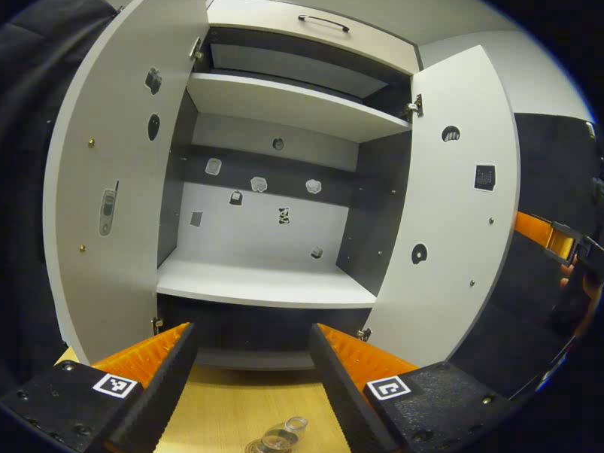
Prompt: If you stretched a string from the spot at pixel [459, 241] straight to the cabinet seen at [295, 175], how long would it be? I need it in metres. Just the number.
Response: 0.473

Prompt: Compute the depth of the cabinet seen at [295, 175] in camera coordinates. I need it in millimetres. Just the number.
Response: 655

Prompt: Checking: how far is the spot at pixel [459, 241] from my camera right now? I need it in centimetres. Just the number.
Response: 30.3

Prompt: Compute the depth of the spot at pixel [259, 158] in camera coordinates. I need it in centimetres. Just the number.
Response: 62.5

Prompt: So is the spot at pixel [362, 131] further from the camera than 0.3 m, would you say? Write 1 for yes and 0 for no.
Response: 1

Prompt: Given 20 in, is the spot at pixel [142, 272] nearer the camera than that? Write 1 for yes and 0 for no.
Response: 1

